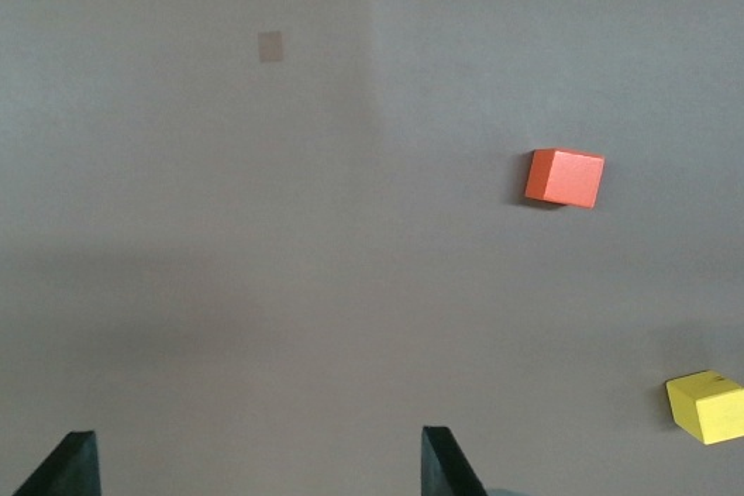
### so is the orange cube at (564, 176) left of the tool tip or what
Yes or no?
No.

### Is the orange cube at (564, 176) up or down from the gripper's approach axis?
Up.

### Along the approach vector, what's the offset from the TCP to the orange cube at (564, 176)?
349 millimetres.

